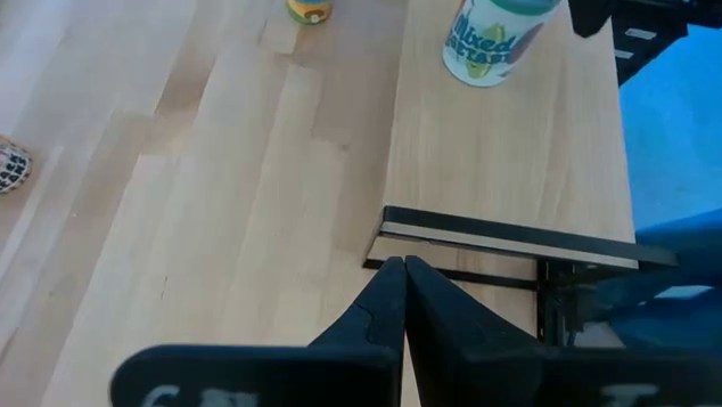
Input: What's the distance to pixel (9, 258) from the camera position?
Output: 37.7 cm
Input: What's the camera's distance to pixel (369, 203)?
Output: 42.8 cm
Input: What is the Euclidean distance between pixel (369, 203) and pixel (595, 67)?
Output: 25.5 cm
Input: What's the depth of pixel (136, 339) in this frame?
Output: 36.1 cm
